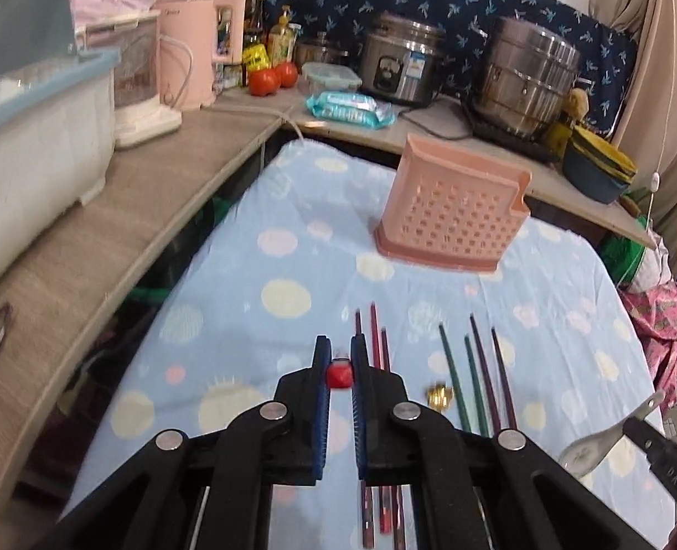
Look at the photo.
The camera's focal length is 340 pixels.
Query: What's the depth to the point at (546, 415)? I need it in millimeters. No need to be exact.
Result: Approximately 303 millimetres.
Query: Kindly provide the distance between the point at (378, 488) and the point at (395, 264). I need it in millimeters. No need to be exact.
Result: Approximately 268 millimetres.
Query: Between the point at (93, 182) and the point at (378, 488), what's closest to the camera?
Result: The point at (378, 488).
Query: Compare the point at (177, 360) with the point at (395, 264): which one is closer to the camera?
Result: The point at (177, 360).
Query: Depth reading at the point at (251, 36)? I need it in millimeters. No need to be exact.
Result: Approximately 810 millimetres.
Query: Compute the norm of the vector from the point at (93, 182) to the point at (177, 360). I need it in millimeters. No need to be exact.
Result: Approximately 255 millimetres.
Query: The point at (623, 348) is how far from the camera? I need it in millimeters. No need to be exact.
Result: Approximately 392 millimetres.
